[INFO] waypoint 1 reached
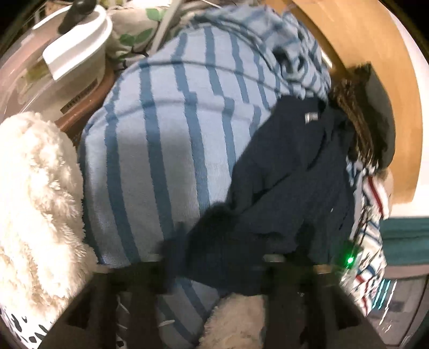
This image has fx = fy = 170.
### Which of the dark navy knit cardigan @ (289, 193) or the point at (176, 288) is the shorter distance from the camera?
the point at (176, 288)

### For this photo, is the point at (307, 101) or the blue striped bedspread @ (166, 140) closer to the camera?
the blue striped bedspread @ (166, 140)

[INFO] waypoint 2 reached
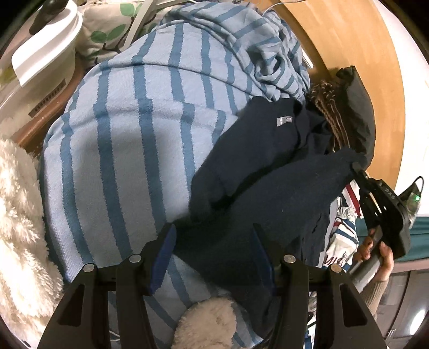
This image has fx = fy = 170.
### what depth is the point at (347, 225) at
68.8 cm

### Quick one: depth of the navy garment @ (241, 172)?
21.0 cm

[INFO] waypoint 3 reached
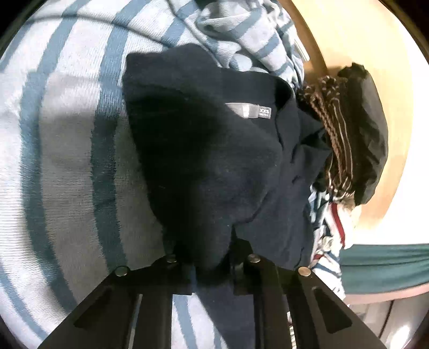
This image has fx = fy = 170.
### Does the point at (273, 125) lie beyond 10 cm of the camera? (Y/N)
Y

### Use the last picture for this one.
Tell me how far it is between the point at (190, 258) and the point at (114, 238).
4.7 cm

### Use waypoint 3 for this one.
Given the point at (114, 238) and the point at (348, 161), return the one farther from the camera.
the point at (348, 161)

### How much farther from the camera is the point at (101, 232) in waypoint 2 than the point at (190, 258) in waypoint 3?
2.9 cm

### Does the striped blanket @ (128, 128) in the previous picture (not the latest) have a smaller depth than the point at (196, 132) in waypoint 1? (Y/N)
Y

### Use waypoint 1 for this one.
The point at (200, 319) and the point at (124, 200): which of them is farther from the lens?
the point at (200, 319)

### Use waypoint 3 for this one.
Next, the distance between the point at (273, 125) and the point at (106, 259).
20.1 cm

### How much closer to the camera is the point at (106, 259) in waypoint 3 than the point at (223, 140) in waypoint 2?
12.6 cm

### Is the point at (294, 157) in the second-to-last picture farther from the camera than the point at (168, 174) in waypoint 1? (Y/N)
Y

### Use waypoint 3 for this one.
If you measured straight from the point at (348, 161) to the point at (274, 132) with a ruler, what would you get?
22.6 cm

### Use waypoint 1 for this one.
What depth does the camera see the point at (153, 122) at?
15.0 cm

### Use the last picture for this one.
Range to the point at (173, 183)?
9.1 cm

